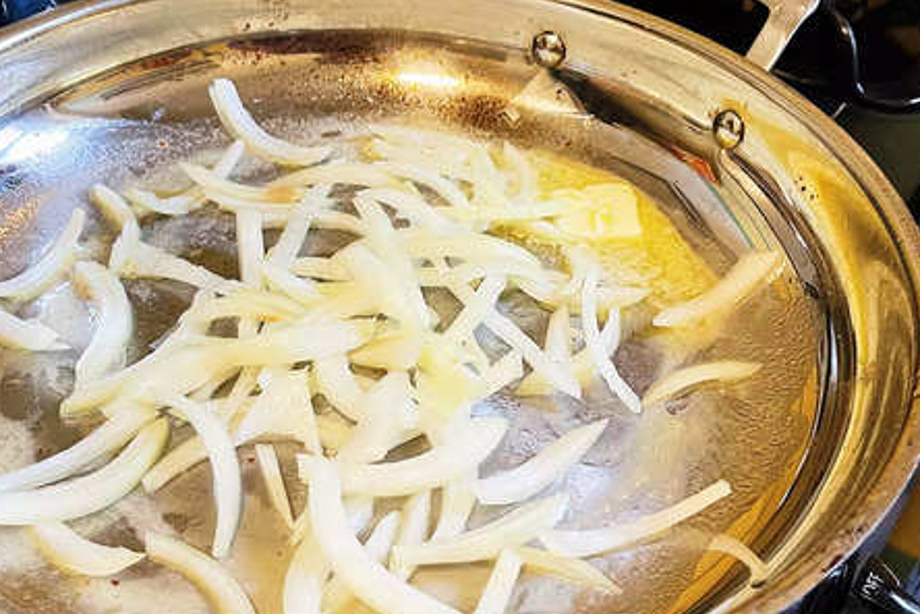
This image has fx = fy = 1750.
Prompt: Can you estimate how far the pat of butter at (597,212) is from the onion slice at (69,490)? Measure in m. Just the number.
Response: 0.207

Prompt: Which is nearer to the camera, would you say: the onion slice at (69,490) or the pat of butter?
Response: onion slice

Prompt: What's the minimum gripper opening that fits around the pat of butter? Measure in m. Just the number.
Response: 0.025

